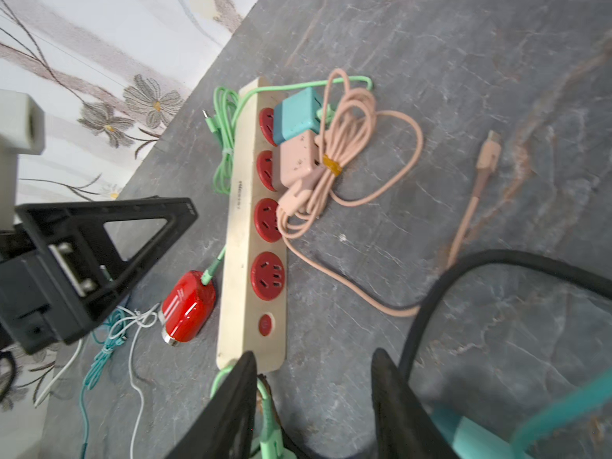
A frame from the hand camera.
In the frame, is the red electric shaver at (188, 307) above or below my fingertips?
above
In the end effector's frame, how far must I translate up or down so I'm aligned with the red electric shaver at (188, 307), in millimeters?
down by 112
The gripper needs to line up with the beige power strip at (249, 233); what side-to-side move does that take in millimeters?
left by 48
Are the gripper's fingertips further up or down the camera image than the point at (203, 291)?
down
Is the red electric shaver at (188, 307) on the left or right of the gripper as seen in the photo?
left
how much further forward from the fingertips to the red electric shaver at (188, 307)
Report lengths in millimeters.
143
